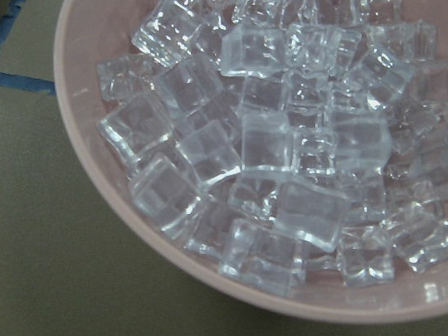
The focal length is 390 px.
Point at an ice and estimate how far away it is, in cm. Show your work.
Position in the image: (363, 248)
Edges: (361, 227), (368, 285)
Span in pixels = √((368 - 361)² + (285 - 227)²) = 58 px
Real span ≈ 2.2 cm
Distance from the camera = focal length × real span / span in pixels = 390 × 2.2 / 58 = 14.8 cm
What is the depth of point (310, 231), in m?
0.148
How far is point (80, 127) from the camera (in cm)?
13.7
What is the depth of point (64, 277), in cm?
19.4
